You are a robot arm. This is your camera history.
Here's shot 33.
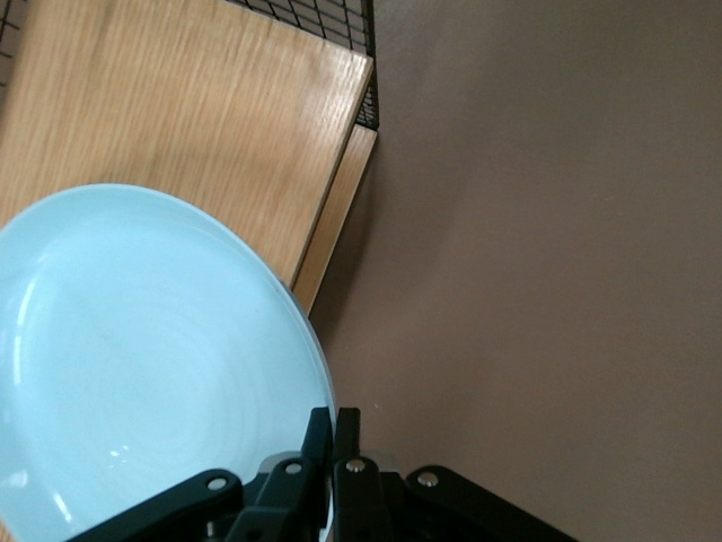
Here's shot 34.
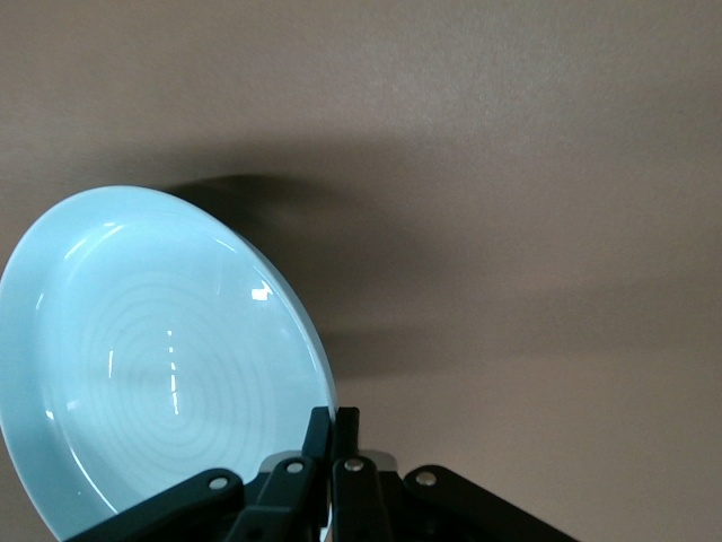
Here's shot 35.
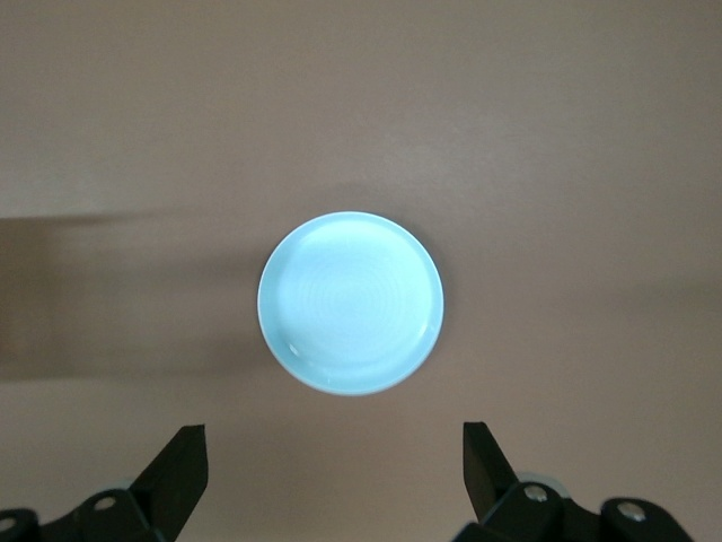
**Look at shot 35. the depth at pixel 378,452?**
46.9 cm.

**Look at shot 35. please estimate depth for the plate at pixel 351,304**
44.6 cm.

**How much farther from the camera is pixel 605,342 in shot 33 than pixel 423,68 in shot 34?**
16.9 cm.

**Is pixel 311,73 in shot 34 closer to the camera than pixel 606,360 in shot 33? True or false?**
True.

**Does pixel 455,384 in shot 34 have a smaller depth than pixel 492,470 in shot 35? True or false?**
False.

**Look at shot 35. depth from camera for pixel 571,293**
44.3 cm.

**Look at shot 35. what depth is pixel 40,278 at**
44.7 cm.

